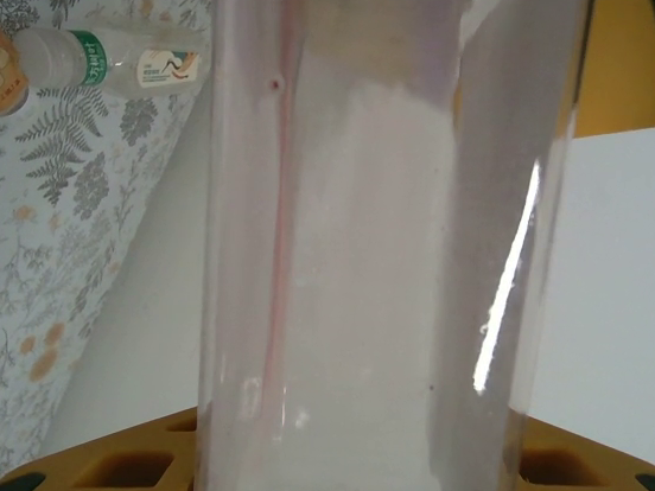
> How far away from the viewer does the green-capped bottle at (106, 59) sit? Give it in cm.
About 36.5 centimetres.
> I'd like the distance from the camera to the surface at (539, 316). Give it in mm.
Approximately 606 millimetres.
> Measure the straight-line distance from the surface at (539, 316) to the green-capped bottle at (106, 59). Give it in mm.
The distance is about 564 millimetres.
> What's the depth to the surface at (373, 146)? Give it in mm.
Close to 63 millimetres.
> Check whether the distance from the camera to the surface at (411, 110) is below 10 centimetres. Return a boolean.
true
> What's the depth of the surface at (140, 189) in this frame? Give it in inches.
Close to 22.7 inches.
